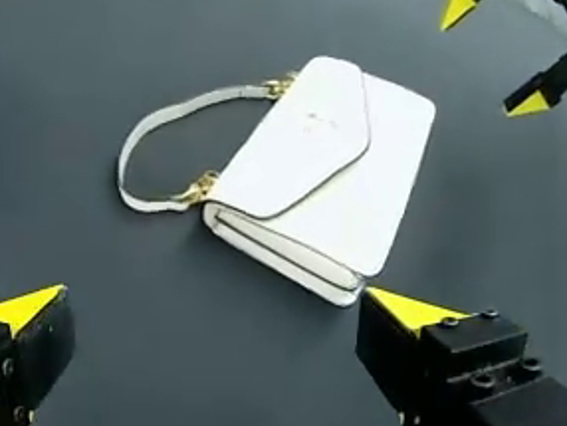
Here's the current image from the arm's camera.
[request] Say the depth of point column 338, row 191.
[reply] about 31.2 cm
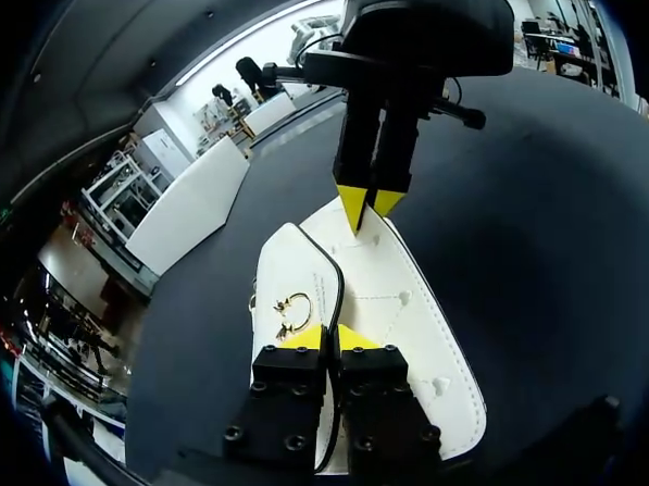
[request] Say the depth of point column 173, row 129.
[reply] about 409.3 cm
